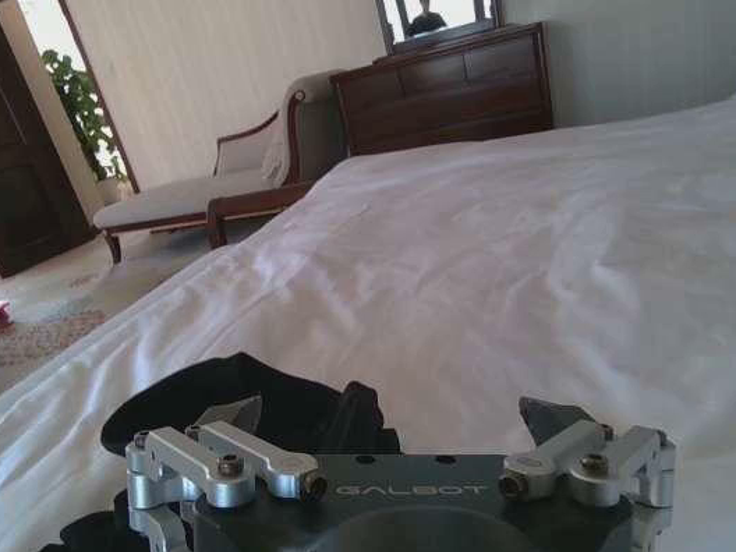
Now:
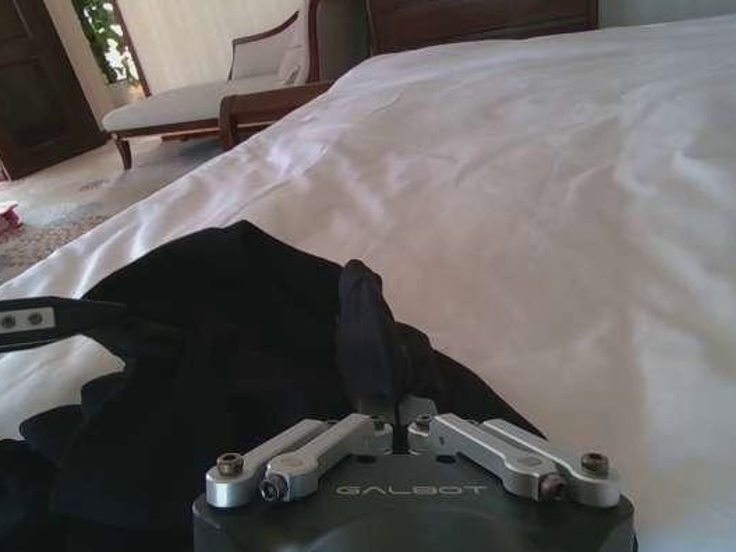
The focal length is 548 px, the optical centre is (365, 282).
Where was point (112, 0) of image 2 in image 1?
[102, 105]
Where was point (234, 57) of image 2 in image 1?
[219, 155]
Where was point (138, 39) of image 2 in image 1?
[127, 140]
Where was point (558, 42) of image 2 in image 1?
[508, 147]
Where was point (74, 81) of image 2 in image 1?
[65, 181]
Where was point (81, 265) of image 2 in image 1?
[90, 379]
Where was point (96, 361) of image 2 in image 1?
[115, 471]
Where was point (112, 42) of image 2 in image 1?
[102, 143]
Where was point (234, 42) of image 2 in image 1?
[219, 141]
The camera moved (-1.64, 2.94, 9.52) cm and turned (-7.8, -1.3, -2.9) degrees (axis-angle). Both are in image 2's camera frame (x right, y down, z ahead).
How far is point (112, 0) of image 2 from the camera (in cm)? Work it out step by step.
In image 1: (102, 105)
Lens distortion: small
Without the rotation = (102, 105) rotated by (7.8, 1.3, 2.9) degrees = (114, 7)
Disparity in y = 7 - 0 = 7 px, too small to triangulate
Depth by eye: about 396.8 cm
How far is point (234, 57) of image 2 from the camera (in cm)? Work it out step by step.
In image 1: (219, 155)
Lens distortion: small
Without the rotation = (219, 155) rotated by (7.8, 1.3, 2.9) degrees = (235, 67)
Disparity in y = 67 - 57 = 10 px
Pixels from centre = 67 - 282 = -215 px
Depth = (focal length * move down - pixels from centre * move ahead) / disparity = (548 * 2.94 - (-215) * 9.52) / 10 = (1611.12 - (-2046.8)) / 10 = 3657.92 / 10 = 365.8 cm
